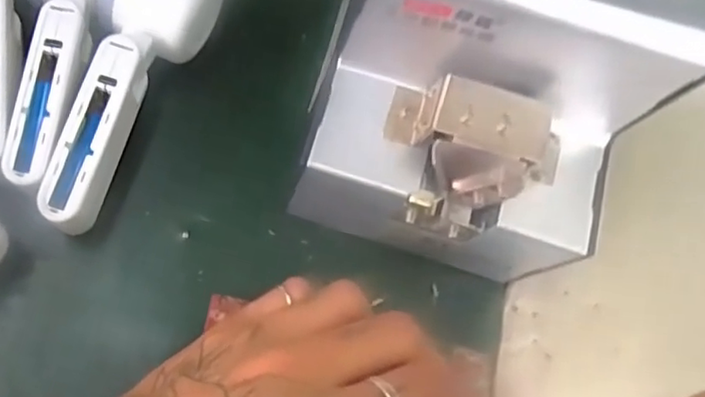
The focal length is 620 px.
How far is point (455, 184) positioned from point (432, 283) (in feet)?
0.27

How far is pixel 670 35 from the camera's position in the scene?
24.6cm

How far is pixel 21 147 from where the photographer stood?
28.1 centimetres

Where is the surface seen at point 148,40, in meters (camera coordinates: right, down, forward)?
(-0.109, -0.085, 0.317)

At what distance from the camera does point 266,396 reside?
215 millimetres

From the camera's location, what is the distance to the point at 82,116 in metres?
0.29

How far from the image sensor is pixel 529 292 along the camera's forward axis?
0.36m

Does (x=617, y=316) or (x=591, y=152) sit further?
(x=617, y=316)

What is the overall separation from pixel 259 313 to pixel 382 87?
0.372 ft

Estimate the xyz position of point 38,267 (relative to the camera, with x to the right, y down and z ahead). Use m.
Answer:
(-0.161, 0.036, 0.294)

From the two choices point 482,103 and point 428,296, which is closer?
point 482,103

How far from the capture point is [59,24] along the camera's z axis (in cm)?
29.9

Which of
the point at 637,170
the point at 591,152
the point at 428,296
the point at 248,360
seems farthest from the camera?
the point at 637,170

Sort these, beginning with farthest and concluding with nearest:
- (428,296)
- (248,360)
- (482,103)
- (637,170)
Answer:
(637,170), (428,296), (482,103), (248,360)

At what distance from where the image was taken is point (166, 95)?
13.61 inches

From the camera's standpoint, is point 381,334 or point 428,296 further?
point 428,296

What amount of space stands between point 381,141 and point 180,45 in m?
0.12

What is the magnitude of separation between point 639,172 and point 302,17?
0.21m

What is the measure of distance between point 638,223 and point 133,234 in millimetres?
277

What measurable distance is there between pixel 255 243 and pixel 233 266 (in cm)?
1.7

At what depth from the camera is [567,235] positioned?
28.7cm

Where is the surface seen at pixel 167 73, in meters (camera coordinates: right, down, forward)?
(-0.108, -0.073, 0.347)

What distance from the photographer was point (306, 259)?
33.8 cm
